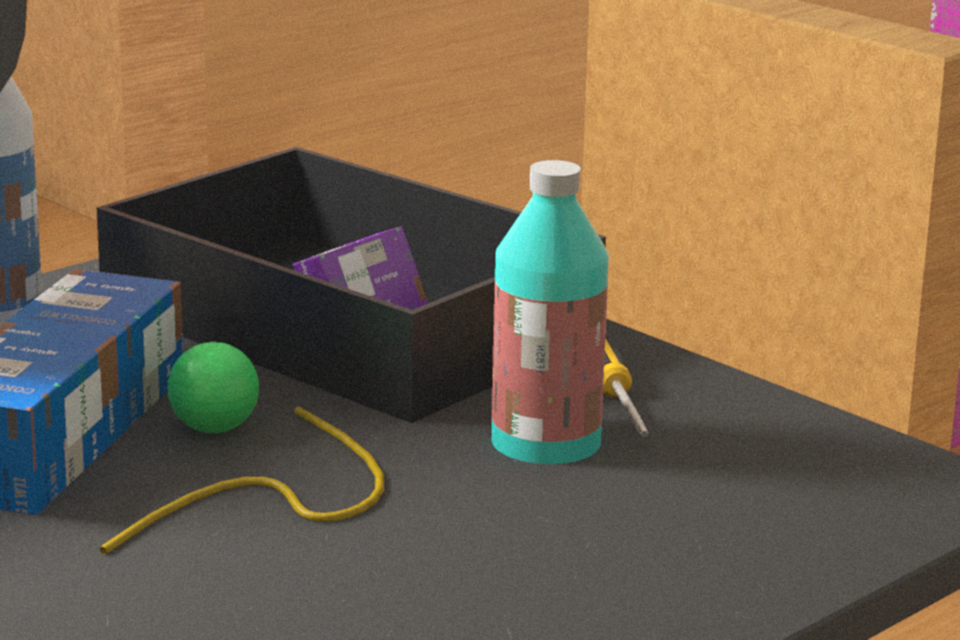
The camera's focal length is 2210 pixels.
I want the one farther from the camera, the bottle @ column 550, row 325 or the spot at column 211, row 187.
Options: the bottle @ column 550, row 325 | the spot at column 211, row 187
the spot at column 211, row 187
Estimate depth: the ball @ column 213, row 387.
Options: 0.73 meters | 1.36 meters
1.36 meters
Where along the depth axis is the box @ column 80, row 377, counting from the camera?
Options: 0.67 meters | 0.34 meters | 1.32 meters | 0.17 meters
1.32 meters
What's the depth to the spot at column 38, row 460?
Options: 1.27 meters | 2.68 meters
1.27 meters
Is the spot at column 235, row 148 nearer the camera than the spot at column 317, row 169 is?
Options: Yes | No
No
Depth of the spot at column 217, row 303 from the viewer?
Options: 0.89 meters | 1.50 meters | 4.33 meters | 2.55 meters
1.50 meters
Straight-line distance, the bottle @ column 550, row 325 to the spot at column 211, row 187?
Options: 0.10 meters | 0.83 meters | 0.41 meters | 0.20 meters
0.41 meters
